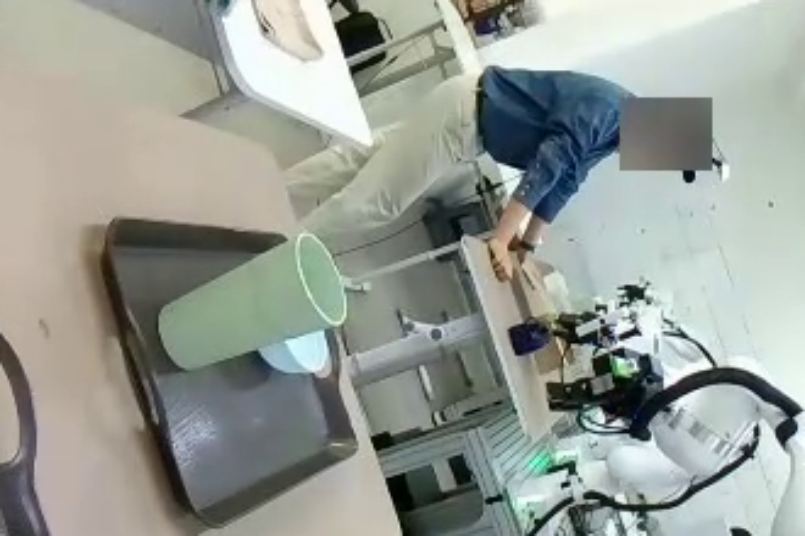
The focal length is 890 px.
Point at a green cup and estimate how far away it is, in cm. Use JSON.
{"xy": [276, 296], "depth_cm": 72.8}
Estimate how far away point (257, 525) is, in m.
0.840
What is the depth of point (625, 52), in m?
4.861
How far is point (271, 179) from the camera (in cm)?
114.3
